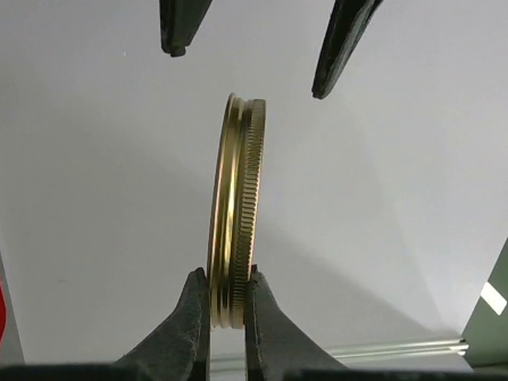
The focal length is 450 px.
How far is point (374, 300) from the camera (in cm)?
89.5
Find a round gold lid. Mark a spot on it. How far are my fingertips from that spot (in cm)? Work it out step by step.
Where the fingertips would meet: at (229, 282), depth ~ 14.9 cm
Round gold lid: at (243, 125), depth ~ 12.9 cm
Ahead = object depth - fingertip depth = 12.9 - 14.9 = -2.0 cm
Right of the fingertips ~ 0.4 cm
Down from the fingertips ~ -4.8 cm
Total distance = sqrt(ahead**2 + right**2 + down**2) = sqrt((-2.0)**2 + 0.4**2 + (-4.8)**2) = 5.2 cm
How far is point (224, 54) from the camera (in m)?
0.599
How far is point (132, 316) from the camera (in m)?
0.808
